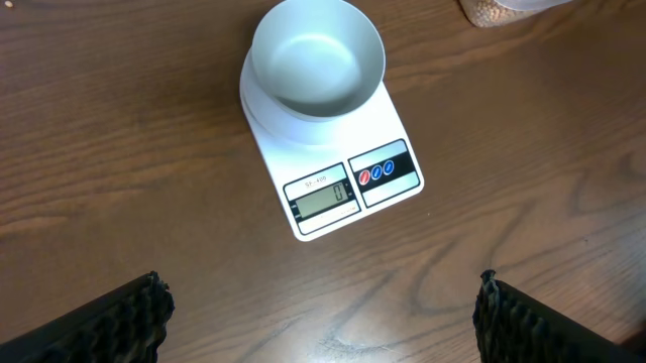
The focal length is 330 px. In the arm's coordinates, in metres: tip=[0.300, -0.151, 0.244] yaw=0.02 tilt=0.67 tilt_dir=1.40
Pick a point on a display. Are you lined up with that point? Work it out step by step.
Display: pixel (330, 196)
Spot straight below the gripper: (288, 261)
Error right in the image ≈ 0.040 m
Error up in the image ≈ 0.066 m
Image right, in the arm's axes = (cos(yaw), sin(yaw)) = (cos(0.02), sin(0.02)) = (1.000, 0.020)
Image up, in the arm's axes = (-sin(yaw), cos(yaw)) = (-0.020, 1.000)
Move = error right × image right + error up × image up = 0.040 × (1.000, 0.020) + 0.066 × (-0.020, 1.000) = (0.039, 0.067) m
Target = tip + move = (0.300, -0.151) + (0.039, 0.067) = (0.339, -0.084) m
Distance to move = √(0.039² + 0.067²) = 0.078 m
Lined up (within 0.02 m)? 0.078 ≥ 0.02, so no
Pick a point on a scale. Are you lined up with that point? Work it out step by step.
Scale: pixel (341, 164)
Spot straight below the gripper: (288, 261)
Error right in the image ≈ 0.051 m
Error up in the image ≈ 0.099 m
Image right, in the arm's axes = (cos(yaw), sin(yaw)) = (cos(0.02), sin(0.02)) = (1.000, 0.020)
Image up, in the arm's axes = (-sin(yaw), cos(yaw)) = (-0.020, 1.000)
Move = error right × image right + error up × image up = 0.051 × (1.000, 0.020) + 0.099 × (-0.020, 1.000) = (0.049, 0.100) m
Target = tip + move = (0.300, -0.151) + (0.049, 0.100) = (0.349, -0.051) m
Distance to move = √(0.049² + 0.100²) = 0.111 m
Lined up (within 0.02 m)? 0.111 ≥ 0.02, so no
